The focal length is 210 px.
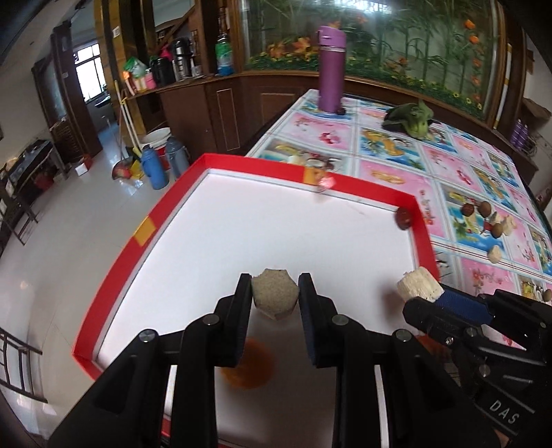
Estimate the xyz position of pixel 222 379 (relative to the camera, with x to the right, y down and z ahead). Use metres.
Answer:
(-0.034, 0.102, 0.113)

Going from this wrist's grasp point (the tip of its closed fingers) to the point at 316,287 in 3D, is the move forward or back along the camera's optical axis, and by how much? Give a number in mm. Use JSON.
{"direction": "forward", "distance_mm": 32}

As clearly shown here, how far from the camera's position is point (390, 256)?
182mm

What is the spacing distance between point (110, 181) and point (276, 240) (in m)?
2.304

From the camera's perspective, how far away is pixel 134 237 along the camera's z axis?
0.158 meters

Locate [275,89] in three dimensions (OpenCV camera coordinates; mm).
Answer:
(10, -868, 1130)

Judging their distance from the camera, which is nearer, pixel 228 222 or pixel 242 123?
pixel 228 222

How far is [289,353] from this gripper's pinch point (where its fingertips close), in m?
0.053

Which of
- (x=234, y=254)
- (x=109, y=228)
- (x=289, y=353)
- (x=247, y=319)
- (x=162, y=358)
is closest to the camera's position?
(x=162, y=358)

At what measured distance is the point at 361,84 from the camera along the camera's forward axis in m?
0.947

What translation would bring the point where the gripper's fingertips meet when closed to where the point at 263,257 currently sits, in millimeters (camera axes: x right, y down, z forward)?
(-9, -9, 50)

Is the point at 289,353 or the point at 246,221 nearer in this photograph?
the point at 289,353

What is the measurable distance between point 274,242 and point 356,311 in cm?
9.3

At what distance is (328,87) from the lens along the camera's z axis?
0.403 m

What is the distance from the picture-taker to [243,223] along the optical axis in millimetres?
206

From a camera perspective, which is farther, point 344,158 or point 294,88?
point 294,88

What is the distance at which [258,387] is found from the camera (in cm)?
11.1

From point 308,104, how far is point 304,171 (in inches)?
13.83

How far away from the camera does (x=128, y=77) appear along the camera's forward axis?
3.539 feet

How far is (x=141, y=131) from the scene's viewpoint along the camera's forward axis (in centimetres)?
152.6

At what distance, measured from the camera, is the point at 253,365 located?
0.102m

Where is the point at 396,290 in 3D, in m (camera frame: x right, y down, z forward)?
(0.107, 0.055, 0.158)

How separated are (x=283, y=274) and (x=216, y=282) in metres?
0.074

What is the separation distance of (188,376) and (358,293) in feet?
0.478

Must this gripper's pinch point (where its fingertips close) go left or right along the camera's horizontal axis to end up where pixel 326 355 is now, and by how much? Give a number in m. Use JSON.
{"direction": "right", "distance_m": 0.019}

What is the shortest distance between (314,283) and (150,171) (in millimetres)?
1592

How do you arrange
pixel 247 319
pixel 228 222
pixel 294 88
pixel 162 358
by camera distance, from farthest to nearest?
pixel 294 88 → pixel 228 222 → pixel 247 319 → pixel 162 358
